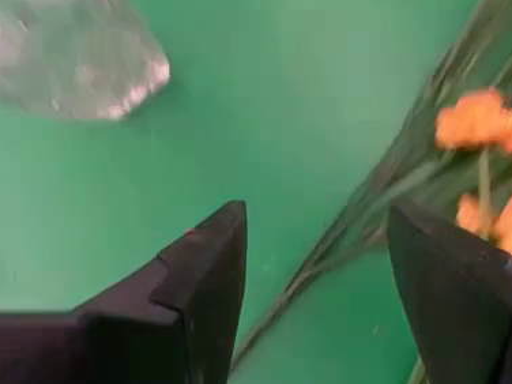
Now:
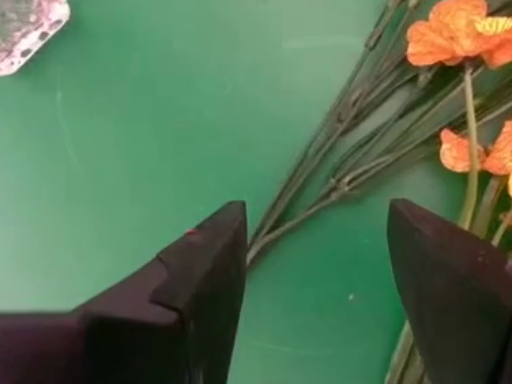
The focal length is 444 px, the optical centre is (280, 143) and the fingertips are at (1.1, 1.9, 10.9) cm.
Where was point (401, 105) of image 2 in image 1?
[428, 173]
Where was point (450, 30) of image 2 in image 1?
[470, 121]
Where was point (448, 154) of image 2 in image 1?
[464, 216]
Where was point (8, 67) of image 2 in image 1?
[117, 113]
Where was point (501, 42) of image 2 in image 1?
[511, 133]
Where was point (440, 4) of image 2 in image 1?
[464, 100]
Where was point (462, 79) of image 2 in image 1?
[480, 157]
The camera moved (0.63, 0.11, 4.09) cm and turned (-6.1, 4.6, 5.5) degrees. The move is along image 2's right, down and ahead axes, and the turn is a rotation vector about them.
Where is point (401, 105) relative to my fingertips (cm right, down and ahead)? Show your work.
Same point in image 1: (428, 173)
Lens distortion: small, but the point shifts too little to triangulate reliably
Depth ≈ 15.6 cm
Right of the camera = (x - centre x) * depth / focal length = (401 - 280) * 15.6 / 444 = 4.3 cm
Down from the camera = (y - centre y) * depth / focal length = (105 - 143) * 15.6 / 444 = -1.3 cm
Offset = (right, down, depth) - fingertips = (4.3, -1.3, 15.6) - (1.1, 1.9, 10.9) = (3.2, -3.2, 4.7) cm
Between the fingers? no
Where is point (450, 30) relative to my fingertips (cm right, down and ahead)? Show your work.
Same point in image 1: (470, 121)
Lens distortion: small
With the camera's turn undone = (470, 121) rotated by (6.1, -4.6, -5.5) degrees = (426, 58)
Disparity in y = 58 - 30 = 28 px
Pixels from centre = 58 - 143 = -85 px
Depth = (focal length * move down - pixels from centre * move ahead) / disparity = (444 * 0.11 - (-85) * 4.09) / 28 = (48.84 - (-347.65)) / 28 = 396.49 / 28 = 14.2 cm
Right of the camera = (x - centre x) * depth / focal length = (450 - 280) * 14.2 / 444 = 5.4 cm
Down from the camera = (y - centre y) * depth / focal length = (30 - 143) * 14.2 / 444 = -3.6 cm
Offset = (right, down, depth) - fingertips = (5.4, -3.6, 14.2) - (1.1, 1.9, 10.9) = (4.3, -5.5, 3.3) cm
Between the fingers? no
